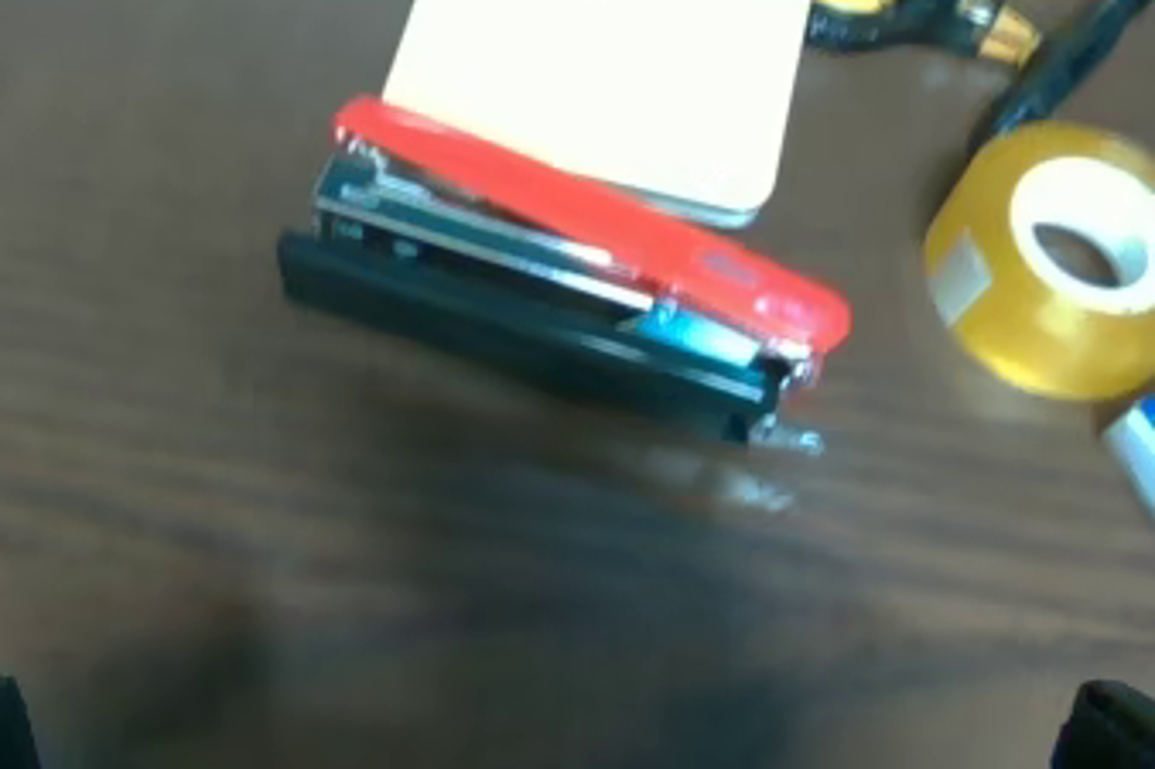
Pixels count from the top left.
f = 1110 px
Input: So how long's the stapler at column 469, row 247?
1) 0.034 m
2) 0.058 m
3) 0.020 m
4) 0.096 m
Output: 4) 0.096 m
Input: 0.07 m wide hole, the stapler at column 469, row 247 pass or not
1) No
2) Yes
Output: 2) Yes
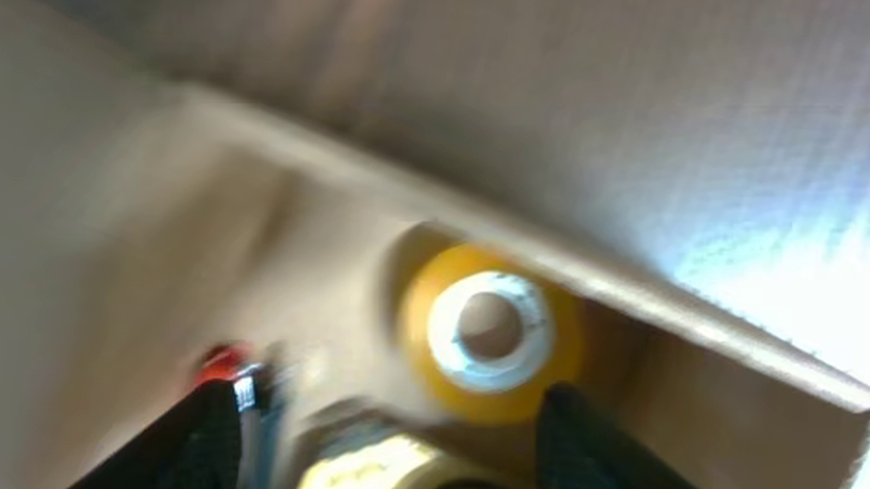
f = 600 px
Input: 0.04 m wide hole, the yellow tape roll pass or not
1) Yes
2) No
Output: 2) No
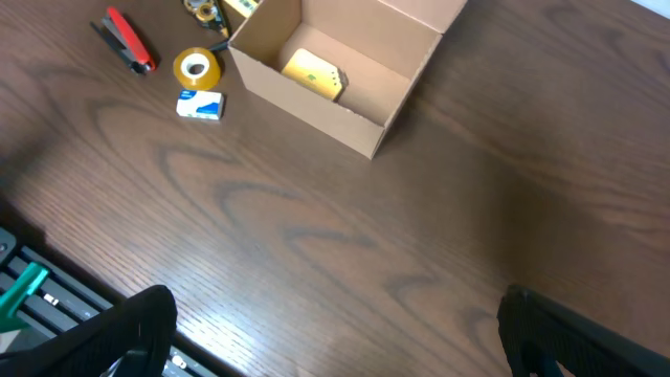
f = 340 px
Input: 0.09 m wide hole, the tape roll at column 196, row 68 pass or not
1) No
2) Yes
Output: 2) Yes
